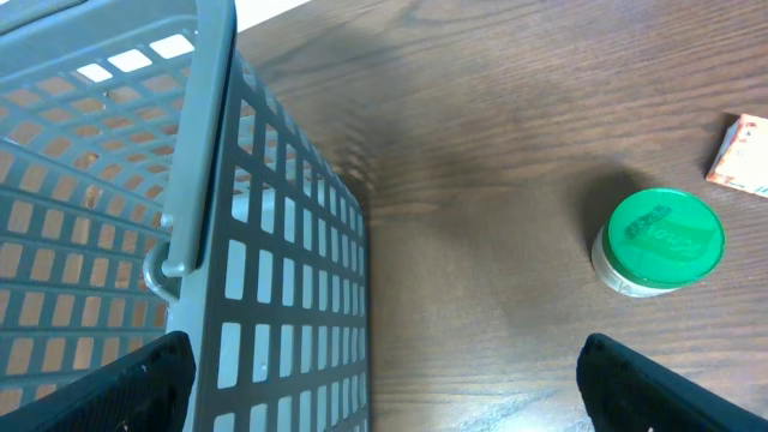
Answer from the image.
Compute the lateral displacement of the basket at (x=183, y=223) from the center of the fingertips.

6.7 cm to the left

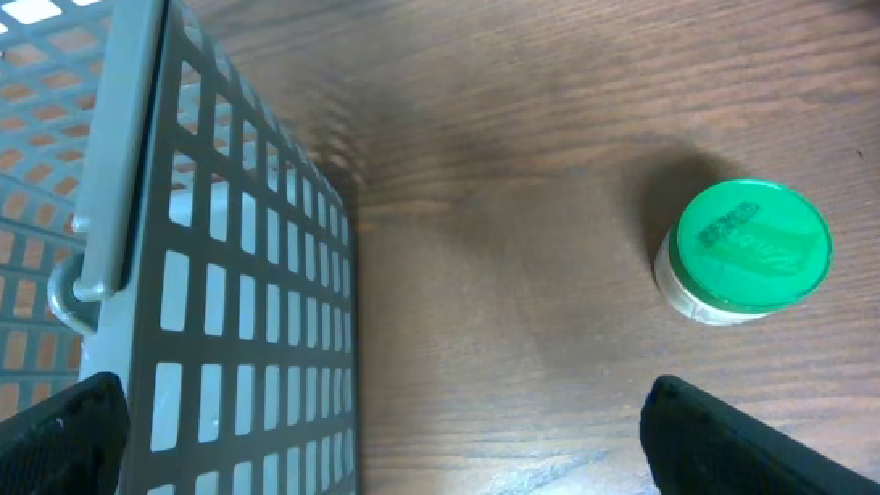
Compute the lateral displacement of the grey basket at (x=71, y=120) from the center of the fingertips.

19.7 cm to the left

